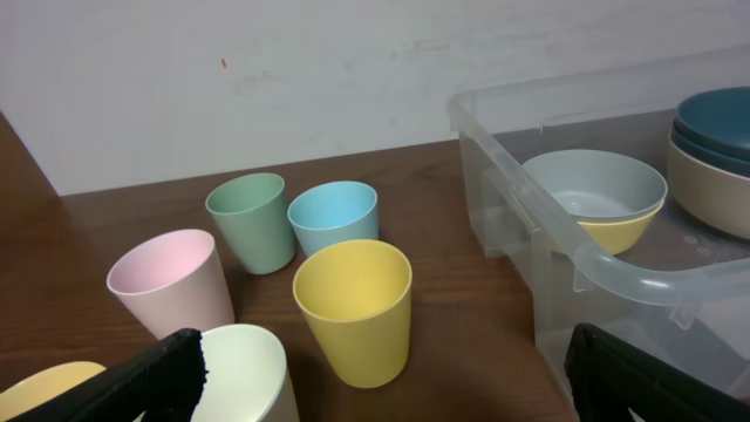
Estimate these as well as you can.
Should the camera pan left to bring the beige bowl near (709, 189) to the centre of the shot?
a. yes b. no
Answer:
b.
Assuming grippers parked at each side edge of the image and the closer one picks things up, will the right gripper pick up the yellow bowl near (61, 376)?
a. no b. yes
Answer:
a.
